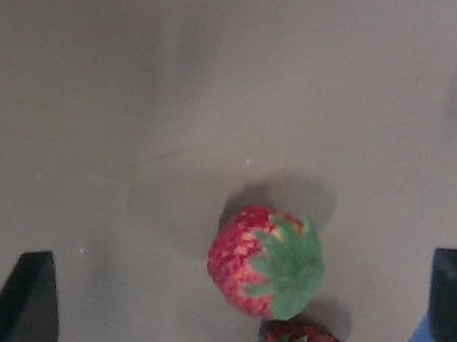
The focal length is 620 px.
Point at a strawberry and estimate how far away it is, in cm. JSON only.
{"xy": [263, 263], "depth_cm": 16.7}
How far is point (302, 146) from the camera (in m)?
0.18
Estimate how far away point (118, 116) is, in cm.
16.5
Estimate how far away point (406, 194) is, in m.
0.19
